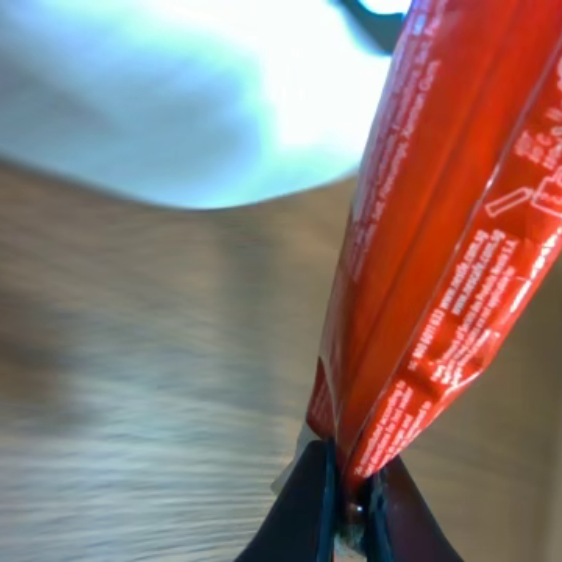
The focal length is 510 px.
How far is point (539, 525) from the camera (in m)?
0.54
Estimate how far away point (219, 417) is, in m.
0.14
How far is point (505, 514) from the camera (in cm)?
40.9
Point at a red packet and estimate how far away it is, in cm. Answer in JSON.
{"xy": [525, 77], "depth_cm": 5.3}
